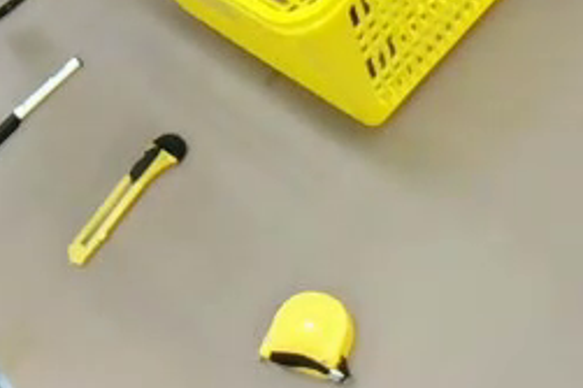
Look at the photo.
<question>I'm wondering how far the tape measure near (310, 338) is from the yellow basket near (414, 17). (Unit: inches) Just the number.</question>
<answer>10</answer>
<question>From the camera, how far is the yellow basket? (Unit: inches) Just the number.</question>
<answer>24</answer>
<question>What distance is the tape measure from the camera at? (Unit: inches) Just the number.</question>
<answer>23</answer>
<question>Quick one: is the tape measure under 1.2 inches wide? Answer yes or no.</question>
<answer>no</answer>
